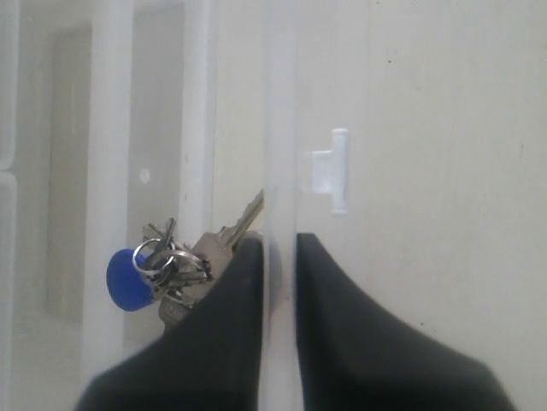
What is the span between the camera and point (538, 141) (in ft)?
0.651

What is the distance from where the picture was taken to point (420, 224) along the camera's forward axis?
226mm

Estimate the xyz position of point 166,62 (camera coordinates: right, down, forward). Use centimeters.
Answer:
(-8.1, -9.6, 32.6)

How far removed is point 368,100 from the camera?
0.243 meters

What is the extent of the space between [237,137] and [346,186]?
8.8cm

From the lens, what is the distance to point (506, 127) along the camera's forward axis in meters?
0.205

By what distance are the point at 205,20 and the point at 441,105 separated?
180 millimetres

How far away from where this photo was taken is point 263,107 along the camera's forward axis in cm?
28.1

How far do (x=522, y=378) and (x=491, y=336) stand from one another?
0.022m

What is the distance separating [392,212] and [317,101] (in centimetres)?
8.2

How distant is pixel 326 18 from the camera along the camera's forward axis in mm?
260

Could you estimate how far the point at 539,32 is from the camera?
0.199 meters

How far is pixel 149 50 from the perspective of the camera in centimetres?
33.5

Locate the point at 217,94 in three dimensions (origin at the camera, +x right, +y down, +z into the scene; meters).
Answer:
(-0.039, -0.066, 0.303)

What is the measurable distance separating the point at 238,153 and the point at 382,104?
4.05 inches

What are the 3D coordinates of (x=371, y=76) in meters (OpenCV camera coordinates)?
(0.057, -0.063, 0.242)

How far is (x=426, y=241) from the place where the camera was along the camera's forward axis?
0.224m

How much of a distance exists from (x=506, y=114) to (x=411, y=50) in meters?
0.059

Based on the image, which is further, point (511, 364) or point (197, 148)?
point (197, 148)

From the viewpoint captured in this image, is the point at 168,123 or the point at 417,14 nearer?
the point at 417,14
